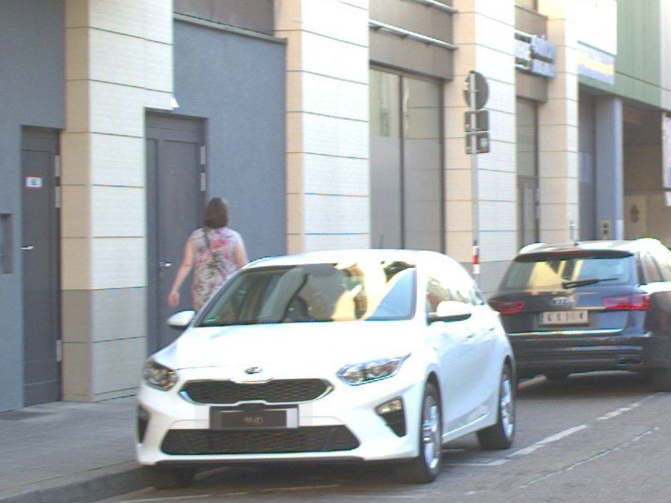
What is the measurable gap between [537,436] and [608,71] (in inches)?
1017

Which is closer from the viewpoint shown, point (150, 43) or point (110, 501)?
point (110, 501)

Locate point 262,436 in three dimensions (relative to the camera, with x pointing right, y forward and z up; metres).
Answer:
(-0.43, 14.68, -1.09)

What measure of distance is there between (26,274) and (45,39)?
1874 mm

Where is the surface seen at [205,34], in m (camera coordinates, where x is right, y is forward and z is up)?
(-1.20, 23.04, 2.00)

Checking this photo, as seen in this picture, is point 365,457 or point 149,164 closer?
point 365,457

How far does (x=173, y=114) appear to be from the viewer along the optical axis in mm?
22389

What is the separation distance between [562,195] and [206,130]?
18.1 meters

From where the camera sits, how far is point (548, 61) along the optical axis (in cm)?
3827

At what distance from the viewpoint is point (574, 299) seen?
22.9 m

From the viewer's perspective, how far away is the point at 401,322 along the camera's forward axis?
15.3 meters

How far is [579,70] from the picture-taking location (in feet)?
132

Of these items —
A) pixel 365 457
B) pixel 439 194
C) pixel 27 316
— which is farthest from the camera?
pixel 439 194

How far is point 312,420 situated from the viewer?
14443 mm

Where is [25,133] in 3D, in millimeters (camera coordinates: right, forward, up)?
(-2372, 19076, 894)

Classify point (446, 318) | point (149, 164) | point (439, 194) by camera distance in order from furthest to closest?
point (439, 194) > point (149, 164) > point (446, 318)

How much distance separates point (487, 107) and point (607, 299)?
11435mm

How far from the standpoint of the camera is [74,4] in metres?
20.1

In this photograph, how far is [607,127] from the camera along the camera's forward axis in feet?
152

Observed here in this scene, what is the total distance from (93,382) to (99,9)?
303 centimetres

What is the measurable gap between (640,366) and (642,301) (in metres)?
0.76

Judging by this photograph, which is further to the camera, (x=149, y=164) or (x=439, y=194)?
(x=439, y=194)

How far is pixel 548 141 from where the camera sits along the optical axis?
40541mm
